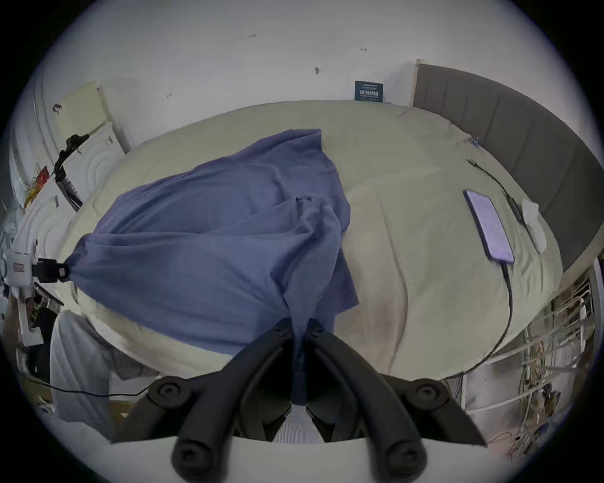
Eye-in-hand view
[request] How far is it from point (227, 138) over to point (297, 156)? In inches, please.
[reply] 11.7 inches.
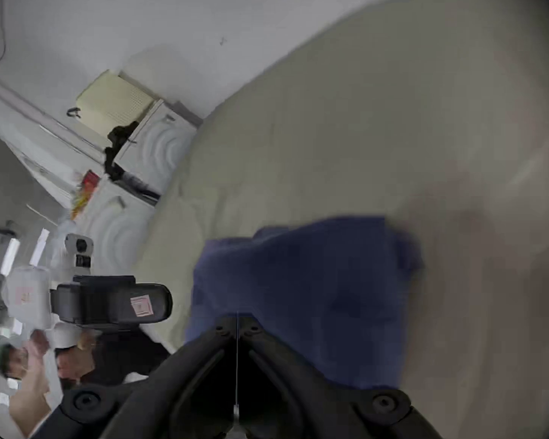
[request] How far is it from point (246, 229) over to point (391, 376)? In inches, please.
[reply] 9.6 inches.
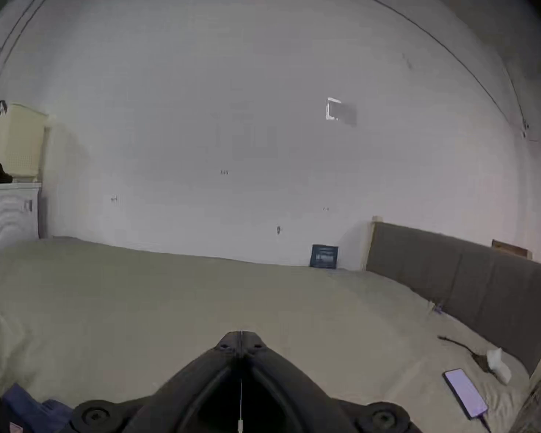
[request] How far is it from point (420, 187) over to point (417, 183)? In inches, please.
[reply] 1.6 inches.
